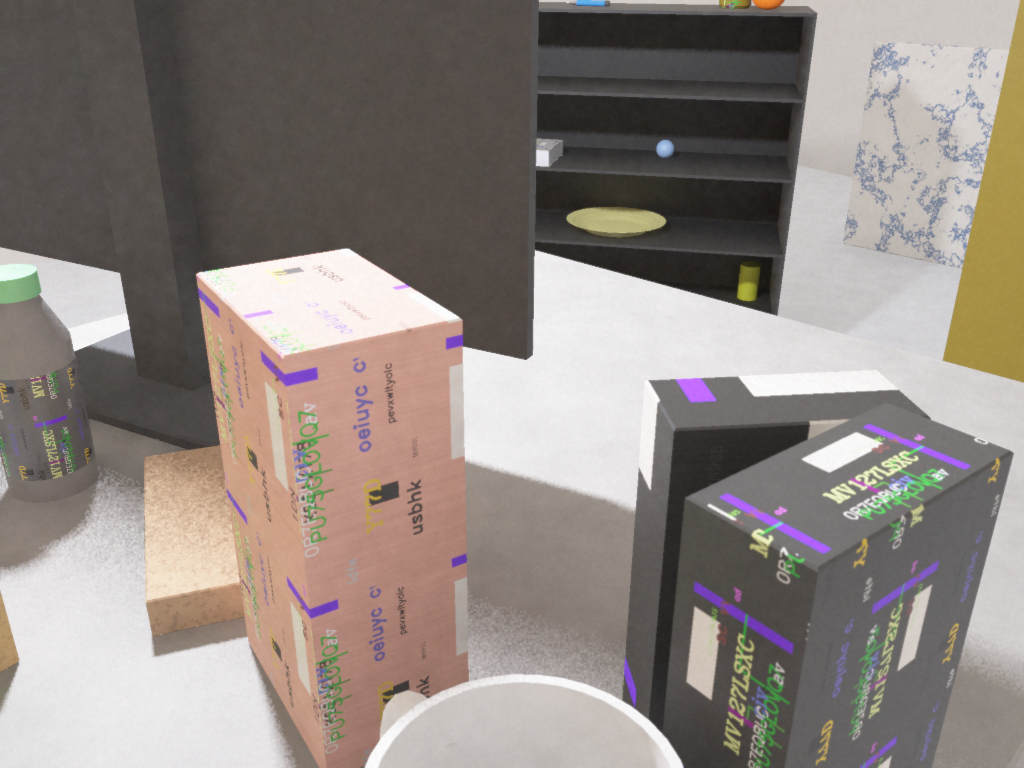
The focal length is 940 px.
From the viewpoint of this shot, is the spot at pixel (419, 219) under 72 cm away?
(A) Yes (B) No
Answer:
A
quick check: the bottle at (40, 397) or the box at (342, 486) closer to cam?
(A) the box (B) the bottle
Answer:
A
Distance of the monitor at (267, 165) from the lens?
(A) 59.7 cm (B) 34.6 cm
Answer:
A
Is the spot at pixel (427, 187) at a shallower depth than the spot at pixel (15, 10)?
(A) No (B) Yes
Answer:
B
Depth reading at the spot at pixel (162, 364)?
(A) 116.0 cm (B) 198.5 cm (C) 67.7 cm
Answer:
C
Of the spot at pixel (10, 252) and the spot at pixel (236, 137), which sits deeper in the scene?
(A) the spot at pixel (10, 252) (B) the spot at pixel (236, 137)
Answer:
A
